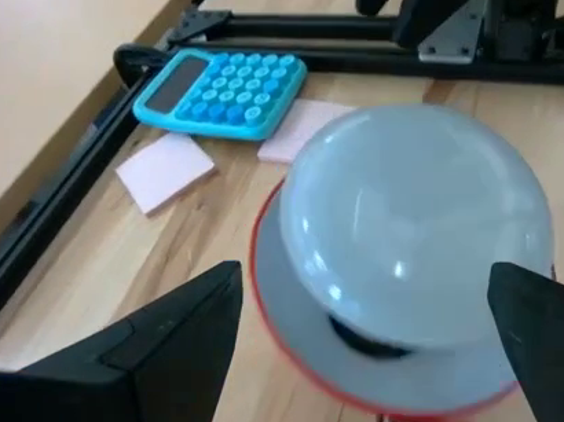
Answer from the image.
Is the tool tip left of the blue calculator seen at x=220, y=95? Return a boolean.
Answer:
false
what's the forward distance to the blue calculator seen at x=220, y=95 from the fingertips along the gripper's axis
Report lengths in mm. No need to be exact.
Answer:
340 millimeters
